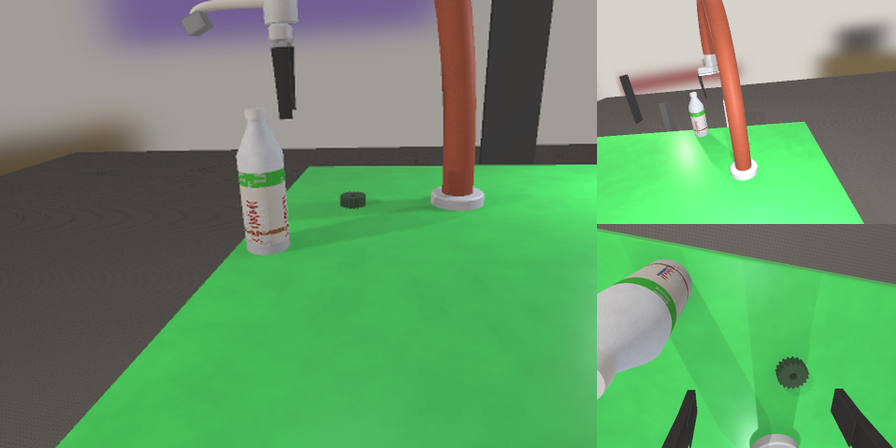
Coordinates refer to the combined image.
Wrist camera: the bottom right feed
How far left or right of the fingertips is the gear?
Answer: From here, 65 millimeters right.
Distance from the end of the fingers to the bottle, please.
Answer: My estimate: 105 millimeters.
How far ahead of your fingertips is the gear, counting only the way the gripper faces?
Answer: It's 164 millimeters.
